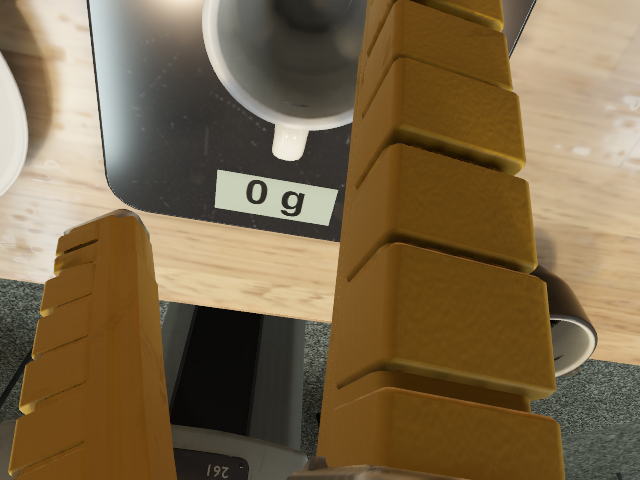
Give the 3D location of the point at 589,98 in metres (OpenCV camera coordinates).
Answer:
(0.127, -0.067, 0.235)

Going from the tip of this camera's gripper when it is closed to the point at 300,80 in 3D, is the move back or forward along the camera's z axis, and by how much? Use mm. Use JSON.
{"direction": "forward", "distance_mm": 39}

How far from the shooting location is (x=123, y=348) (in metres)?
0.104

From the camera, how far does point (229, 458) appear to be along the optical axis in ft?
1.556

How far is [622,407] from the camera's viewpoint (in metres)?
2.158

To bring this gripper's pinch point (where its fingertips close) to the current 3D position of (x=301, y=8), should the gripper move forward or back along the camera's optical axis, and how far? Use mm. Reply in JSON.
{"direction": "forward", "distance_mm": 46}

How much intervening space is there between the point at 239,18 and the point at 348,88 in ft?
0.143

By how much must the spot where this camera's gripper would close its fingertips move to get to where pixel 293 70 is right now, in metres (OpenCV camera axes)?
(-0.010, -0.049, 0.042)

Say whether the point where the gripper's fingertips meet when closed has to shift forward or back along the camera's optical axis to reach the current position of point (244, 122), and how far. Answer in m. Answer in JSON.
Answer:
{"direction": "forward", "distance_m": 0.085}

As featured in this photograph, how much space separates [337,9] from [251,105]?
0.059 metres

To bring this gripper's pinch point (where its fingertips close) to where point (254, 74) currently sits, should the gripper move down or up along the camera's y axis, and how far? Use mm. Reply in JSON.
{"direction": "up", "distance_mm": 42}

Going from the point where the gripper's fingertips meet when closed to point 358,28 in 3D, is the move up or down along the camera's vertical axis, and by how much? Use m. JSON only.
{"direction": "up", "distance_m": 0.064}

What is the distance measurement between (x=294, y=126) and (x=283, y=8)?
0.179 feet

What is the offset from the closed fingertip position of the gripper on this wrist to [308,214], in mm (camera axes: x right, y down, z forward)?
(-6, -1, 120)

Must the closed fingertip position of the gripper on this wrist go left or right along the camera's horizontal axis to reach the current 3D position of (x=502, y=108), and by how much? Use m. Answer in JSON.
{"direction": "right", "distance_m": 0.022}

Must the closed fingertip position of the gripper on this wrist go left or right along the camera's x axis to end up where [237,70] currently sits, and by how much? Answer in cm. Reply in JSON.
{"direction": "left", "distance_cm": 2.6}

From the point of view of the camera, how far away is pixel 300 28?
19.1cm

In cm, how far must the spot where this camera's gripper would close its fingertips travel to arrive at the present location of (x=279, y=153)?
4.4

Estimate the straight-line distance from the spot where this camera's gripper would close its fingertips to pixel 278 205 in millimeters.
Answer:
119

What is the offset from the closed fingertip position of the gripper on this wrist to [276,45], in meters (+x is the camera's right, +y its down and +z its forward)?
(-0.016, -0.059, 0.043)
